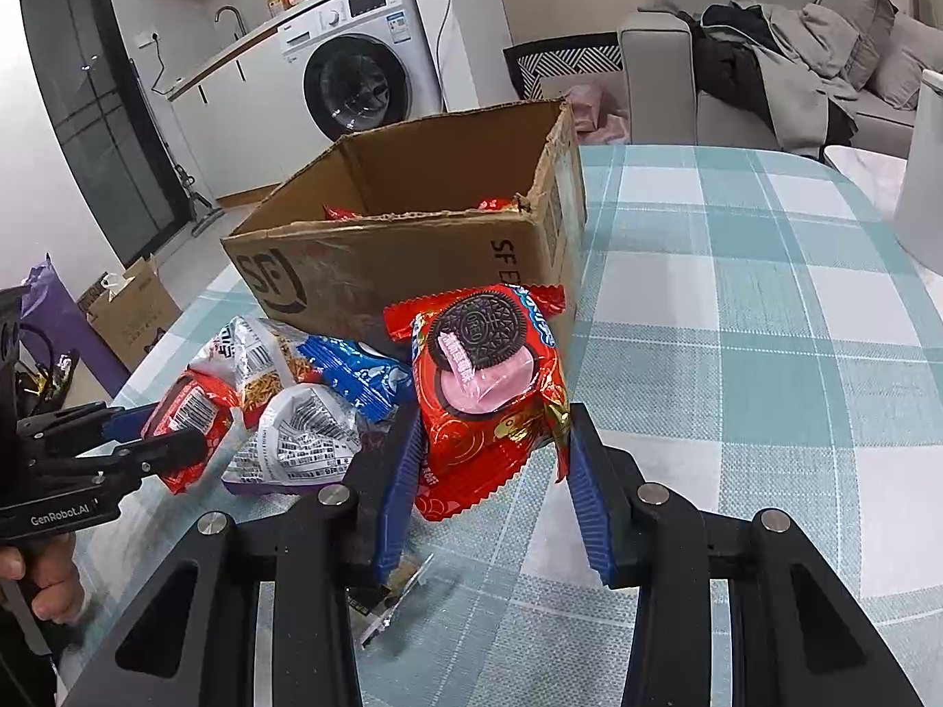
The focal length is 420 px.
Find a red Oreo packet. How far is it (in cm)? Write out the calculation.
Pixel: (488, 387)
Opposite edges: (421, 409), (564, 386)
Apparent size = sqrt((564 - 421)^2 + (409 - 386)^2) = 145 px
Actual size ≈ 3.9 cm
Depth = focal length * actual size / apparent size = 420 * 3.9 / 145 = 11.3 cm
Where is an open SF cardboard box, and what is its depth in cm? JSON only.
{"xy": [417, 243], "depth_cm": 17.1}
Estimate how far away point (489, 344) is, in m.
0.119
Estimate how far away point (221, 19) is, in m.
1.754
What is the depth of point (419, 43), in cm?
125.2
